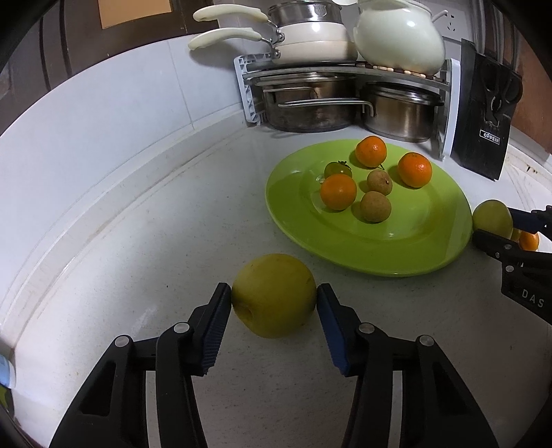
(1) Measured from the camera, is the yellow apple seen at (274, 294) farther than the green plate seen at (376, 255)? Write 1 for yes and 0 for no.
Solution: 0
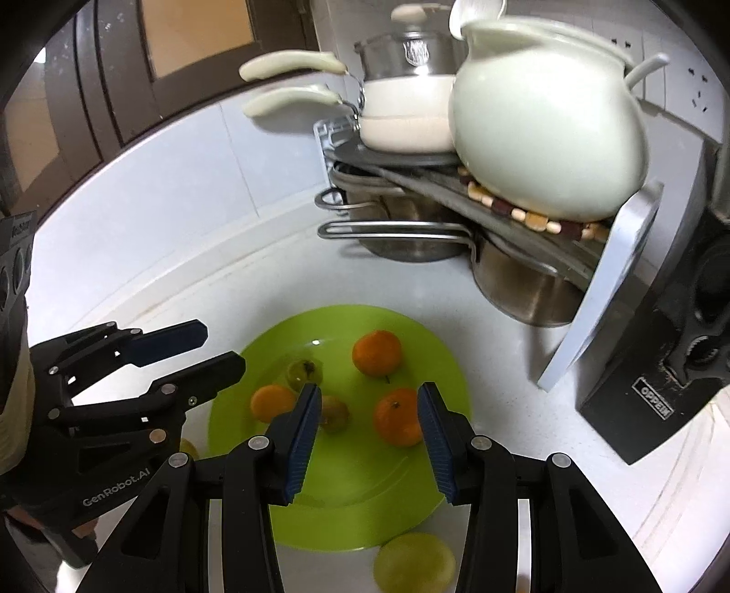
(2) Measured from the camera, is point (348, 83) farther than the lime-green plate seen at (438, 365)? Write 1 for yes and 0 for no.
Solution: 1
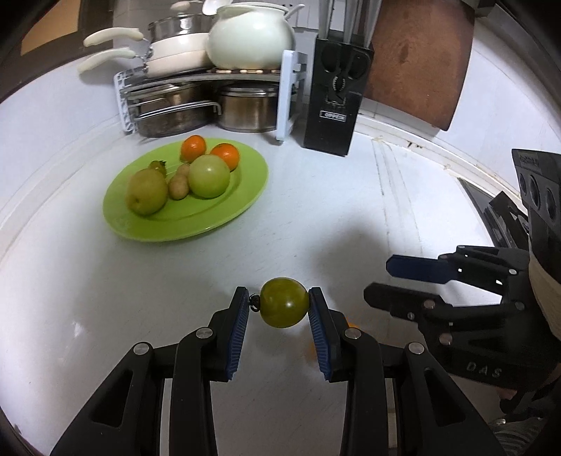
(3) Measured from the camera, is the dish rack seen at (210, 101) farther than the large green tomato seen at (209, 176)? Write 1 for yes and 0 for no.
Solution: 1
